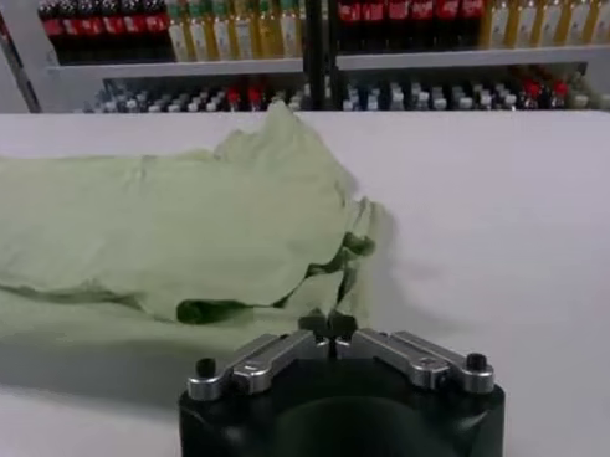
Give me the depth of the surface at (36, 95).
Its depth is about 144.4 centimetres.
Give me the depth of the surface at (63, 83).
Its depth is about 153.9 centimetres.
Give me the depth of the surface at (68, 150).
Its depth is about 60.1 centimetres.
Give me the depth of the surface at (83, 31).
Its depth is about 137.5 centimetres.
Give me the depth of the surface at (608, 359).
Its depth is about 26.3 centimetres.
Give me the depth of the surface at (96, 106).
Its depth is about 156.6 centimetres.
